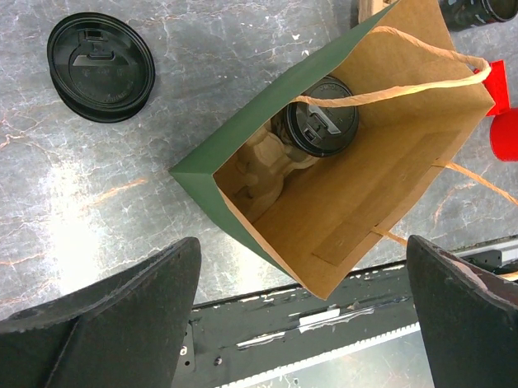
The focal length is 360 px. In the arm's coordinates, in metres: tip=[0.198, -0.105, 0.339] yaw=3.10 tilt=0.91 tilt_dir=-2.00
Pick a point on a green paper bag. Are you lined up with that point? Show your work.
Green paper bag: at (355, 193)
Where the gripper would land, going straight down: (242, 220)
Offset right in the image ≈ 0.116 m
Offset up in the image ≈ 0.014 m
Image right, in the arm's axes = (cos(yaw), sin(yaw)) = (cos(3.10), sin(3.10)) = (-0.999, 0.042)
Image up, in the arm's axes = (-sin(yaw), cos(yaw)) = (-0.042, -0.999)
Move = offset right * image right + offset up * image up = 0.116 * (-0.999, 0.042) + 0.014 * (-0.042, -0.999) = (-0.116, -0.009) m
New position = tip + move = (0.198, -0.105) + (-0.116, -0.009) = (0.082, -0.114) m
Length of the move = sqrt((-0.116)^2 + (-0.009)^2) = 0.116 m
Lined up (within 0.02 m)? 0.116 >= 0.02, so no
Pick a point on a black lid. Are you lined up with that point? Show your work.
Black lid: at (101, 58)
Where the gripper would land, going straight down: (242, 220)
Offset right in the image ≈ -0.086 m
Offset up in the image ≈ 0.146 m
Image right, in the arm's axes = (cos(yaw), sin(yaw)) = (cos(3.10), sin(3.10)) = (-0.999, 0.042)
Image up, in the arm's axes = (-sin(yaw), cos(yaw)) = (-0.042, -0.999)
Move = offset right * image right + offset up * image up = -0.086 * (-0.999, 0.042) + 0.146 * (-0.042, -0.999) = (0.080, -0.149) m
New position = tip + move = (0.198, -0.105) + (0.080, -0.149) = (0.278, -0.254) m
Length of the move = sqrt(0.080^2 + (-0.149)^2) = 0.169 m
Lined up (within 0.02 m)? 0.169 >= 0.02, so no
